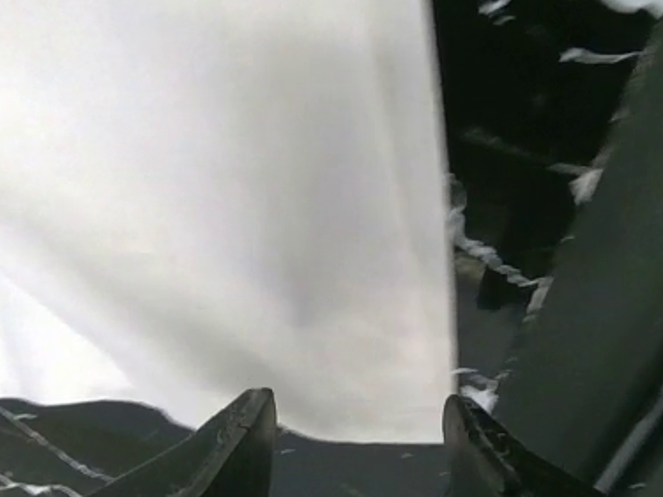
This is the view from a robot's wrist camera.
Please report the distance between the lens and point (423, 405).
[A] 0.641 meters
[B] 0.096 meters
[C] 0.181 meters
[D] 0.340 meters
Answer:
[C] 0.181 meters
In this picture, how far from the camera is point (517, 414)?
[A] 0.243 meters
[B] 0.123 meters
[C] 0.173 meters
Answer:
[C] 0.173 meters
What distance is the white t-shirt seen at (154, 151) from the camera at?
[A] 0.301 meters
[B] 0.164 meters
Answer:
[B] 0.164 meters
